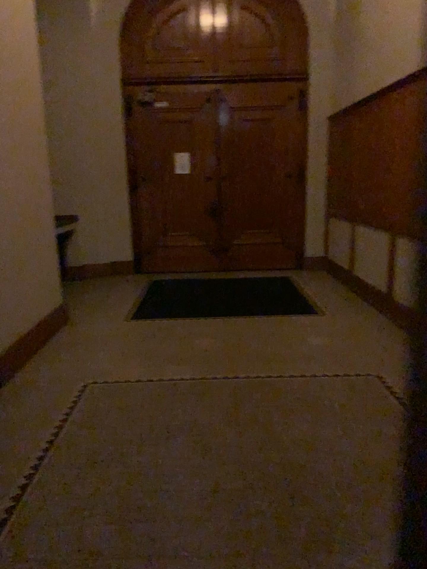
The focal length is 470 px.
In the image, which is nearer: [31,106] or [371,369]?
[371,369]

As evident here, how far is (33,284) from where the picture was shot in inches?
171

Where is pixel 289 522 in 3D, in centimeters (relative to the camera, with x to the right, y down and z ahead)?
(32, 102, 198)

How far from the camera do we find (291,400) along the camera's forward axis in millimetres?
3049

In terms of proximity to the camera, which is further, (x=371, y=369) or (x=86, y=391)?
(x=371, y=369)

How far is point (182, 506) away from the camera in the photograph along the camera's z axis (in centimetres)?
209

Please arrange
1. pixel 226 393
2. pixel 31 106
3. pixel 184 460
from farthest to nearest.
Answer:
pixel 31 106 → pixel 226 393 → pixel 184 460

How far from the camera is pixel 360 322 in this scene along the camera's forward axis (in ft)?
15.1

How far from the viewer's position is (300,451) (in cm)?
248

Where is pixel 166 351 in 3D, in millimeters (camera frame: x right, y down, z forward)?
(-386, 616, 3990)

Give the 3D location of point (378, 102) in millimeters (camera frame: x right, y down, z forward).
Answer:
(1603, -1706, 4578)

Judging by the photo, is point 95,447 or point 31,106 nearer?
point 95,447

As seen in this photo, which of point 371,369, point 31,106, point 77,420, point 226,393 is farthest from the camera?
point 31,106

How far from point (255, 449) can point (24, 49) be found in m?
3.89

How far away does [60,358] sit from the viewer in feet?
12.7

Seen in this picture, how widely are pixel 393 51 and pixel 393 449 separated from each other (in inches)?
140

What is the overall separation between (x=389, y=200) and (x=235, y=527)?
11.3ft

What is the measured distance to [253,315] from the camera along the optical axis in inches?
194

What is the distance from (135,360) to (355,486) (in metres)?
2.10

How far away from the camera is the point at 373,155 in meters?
4.71

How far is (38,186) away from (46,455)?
2.88 m

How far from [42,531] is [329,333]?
9.83 ft

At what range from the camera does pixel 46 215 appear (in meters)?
4.85
